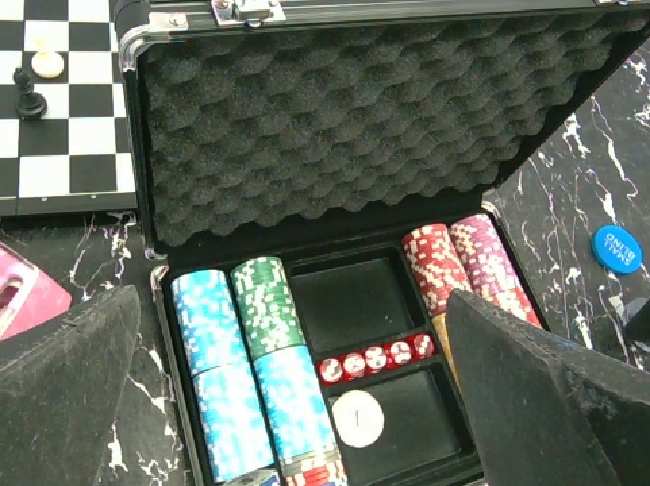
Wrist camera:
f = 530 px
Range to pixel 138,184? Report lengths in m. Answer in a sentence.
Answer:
In camera coordinates, pixel 138,184 has a depth of 0.283m.
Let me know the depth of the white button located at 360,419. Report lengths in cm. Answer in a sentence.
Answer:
From where the picture was taken, the white button located at 360,419 is about 38.8cm away.
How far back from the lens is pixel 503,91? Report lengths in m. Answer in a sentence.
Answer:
The range from the camera to pixel 503,91 is 0.339m.
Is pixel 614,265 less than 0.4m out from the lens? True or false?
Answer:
False
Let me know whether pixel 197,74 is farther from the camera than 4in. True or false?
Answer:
True
